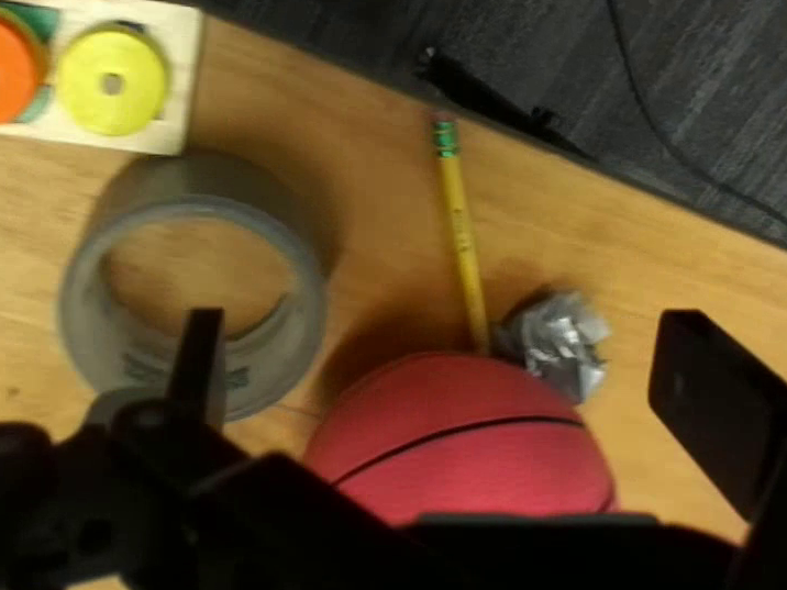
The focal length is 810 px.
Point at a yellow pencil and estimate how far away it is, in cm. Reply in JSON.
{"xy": [445, 130], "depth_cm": 29.9}
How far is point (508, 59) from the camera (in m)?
1.201
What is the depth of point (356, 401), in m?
0.296
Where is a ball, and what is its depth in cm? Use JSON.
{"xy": [450, 437], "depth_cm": 26.5}
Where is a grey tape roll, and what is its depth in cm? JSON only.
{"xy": [201, 185], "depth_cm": 26.7}
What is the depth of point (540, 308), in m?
0.327
